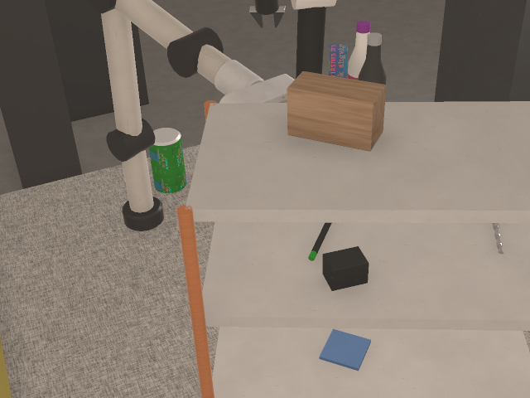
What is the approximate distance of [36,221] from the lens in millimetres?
1409

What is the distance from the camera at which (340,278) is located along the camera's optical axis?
781 millimetres

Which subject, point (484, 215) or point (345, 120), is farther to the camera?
point (345, 120)

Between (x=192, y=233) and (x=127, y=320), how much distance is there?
0.536 m

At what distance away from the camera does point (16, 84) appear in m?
2.497

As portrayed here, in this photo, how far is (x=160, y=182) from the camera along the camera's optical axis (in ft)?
4.763

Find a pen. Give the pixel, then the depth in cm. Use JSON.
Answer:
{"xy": [319, 241], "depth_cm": 84.8}

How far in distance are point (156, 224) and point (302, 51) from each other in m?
0.421

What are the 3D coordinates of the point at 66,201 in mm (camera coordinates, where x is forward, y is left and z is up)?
(1462, 401, -4)

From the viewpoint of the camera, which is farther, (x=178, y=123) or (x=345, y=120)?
(x=178, y=123)

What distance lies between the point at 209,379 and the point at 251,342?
118 millimetres

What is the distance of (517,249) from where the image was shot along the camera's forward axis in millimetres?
836

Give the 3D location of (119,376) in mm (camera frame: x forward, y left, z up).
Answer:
(1086, 218, -265)

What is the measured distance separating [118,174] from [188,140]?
4.773ft

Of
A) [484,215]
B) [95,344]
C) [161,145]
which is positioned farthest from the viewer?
[161,145]

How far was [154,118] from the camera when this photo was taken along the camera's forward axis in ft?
10.309

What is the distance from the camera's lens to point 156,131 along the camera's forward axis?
1.434 m

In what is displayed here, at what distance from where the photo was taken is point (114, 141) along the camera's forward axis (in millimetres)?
1273
